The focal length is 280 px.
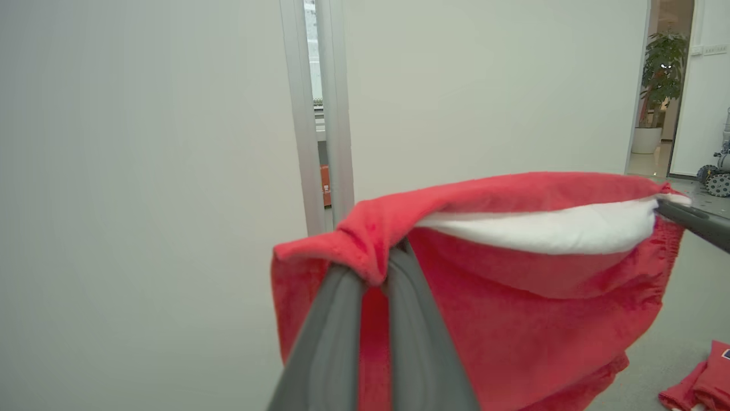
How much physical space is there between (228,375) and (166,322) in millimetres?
133

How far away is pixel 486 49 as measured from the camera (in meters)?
0.510

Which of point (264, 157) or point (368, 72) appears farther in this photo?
point (368, 72)

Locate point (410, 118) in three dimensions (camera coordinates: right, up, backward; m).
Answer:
(0.077, 0.133, -0.470)

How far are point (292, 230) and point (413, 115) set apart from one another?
0.275m

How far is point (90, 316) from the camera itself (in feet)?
1.095

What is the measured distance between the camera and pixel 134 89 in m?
0.310

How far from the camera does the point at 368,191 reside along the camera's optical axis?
46.4 cm

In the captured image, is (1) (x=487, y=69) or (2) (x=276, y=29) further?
(1) (x=487, y=69)

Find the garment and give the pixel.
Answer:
(513, 330)

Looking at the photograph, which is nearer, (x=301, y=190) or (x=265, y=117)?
(x=265, y=117)

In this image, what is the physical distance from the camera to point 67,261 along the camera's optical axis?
0.313 metres

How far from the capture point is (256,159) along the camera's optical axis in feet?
1.244

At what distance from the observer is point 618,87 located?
71.3cm

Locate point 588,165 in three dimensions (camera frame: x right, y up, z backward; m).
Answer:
(0.589, 0.081, -0.717)

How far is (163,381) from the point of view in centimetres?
38.6

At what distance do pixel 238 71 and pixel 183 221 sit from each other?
0.678ft

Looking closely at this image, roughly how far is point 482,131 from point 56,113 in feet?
2.046
